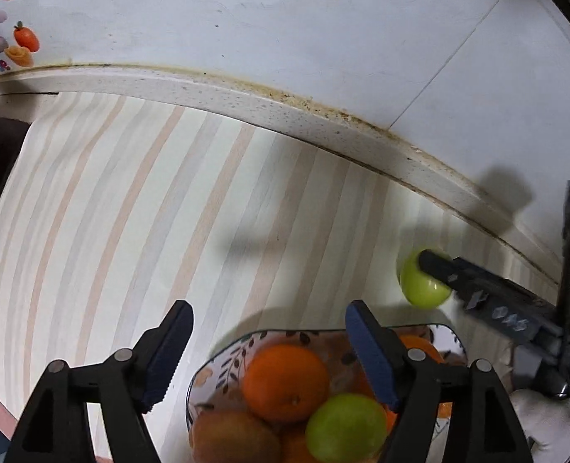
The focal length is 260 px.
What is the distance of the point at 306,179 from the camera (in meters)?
0.231

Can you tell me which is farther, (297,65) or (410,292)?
(410,292)

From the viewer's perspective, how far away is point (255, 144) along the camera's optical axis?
230mm

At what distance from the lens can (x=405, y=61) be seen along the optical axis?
0.418 ft

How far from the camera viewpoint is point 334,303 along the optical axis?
0.697 feet

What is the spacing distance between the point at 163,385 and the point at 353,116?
0.228 m

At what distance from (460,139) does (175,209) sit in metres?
0.257

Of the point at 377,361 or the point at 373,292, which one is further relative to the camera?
the point at 373,292

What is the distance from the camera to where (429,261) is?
0.571 feet

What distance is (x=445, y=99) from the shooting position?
0.142 m

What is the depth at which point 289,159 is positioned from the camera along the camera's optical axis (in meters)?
0.232

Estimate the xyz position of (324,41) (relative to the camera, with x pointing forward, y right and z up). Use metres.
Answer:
(0.135, 0.029, 0.128)

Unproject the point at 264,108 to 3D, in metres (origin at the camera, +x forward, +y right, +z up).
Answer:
(0.209, -0.017, 0.110)

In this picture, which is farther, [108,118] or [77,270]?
[108,118]

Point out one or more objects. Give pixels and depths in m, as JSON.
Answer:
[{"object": "brown fruit", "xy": [233, 442], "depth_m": 0.117}, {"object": "green apple", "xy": [344, 427], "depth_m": 0.109}, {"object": "raised stone ledge", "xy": [266, 106], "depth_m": 0.206}, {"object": "patterned plate", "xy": [224, 354], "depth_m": 0.164}]

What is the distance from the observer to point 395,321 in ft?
0.715

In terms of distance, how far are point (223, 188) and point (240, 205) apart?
2.2 centimetres

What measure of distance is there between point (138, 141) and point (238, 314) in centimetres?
19.4
